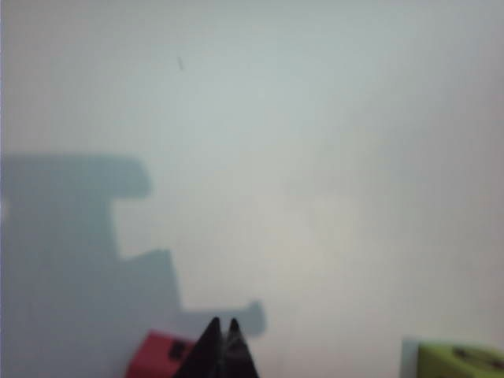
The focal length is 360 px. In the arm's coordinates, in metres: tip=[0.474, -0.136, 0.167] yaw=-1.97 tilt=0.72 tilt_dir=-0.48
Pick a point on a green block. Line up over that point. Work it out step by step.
Green block: at (439, 360)
Spot straight below the gripper: (226, 295)
Offset right in the image ≈ 0.119 m
Offset up in the image ≈ -0.031 m
Image right, in the arm's axes = (cos(yaw), sin(yaw)) = (cos(-1.97), sin(-1.97)) = (-0.389, -0.921)
Image up, in the arm's axes = (-sin(yaw), cos(yaw)) = (0.921, -0.389)
Move = offset right · image right + offset up · image up = 0.119 · (-0.389, -0.921) + (-0.031) · (0.921, -0.389) = (-0.075, -0.098) m
Goal = tip + move = (0.474, -0.136) + (-0.075, -0.098) = (0.399, -0.234) m
Distance to move = √((-0.075)² + (-0.098)²) = 0.123 m
Lined up already (within 0.02 m)? 0.123 ≥ 0.02, so no
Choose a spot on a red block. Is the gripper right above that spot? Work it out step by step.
Red block: at (161, 353)
Spot straight below the gripper: (226, 295)
Offset right in the image ≈ -0.032 m
Offset up in the image ≈ -0.028 m
Image right, in the arm's axes = (cos(yaw), sin(yaw)) = (cos(-1.97), sin(-1.97)) = (-0.389, -0.921)
Image up, in the arm's axes = (-sin(yaw), cos(yaw)) = (0.921, -0.389)
Move = offset right · image right + offset up · image up = -0.032 · (-0.389, -0.921) + (-0.028) · (0.921, -0.389) = (-0.013, 0.040) m
Goal = tip + move = (0.474, -0.136) + (-0.013, 0.040) = (0.461, -0.096) m
Distance to move = √((-0.013)² + 0.040²) = 0.042 m
Lined up (within 0.02 m)? 0.042 ≥ 0.02, so no
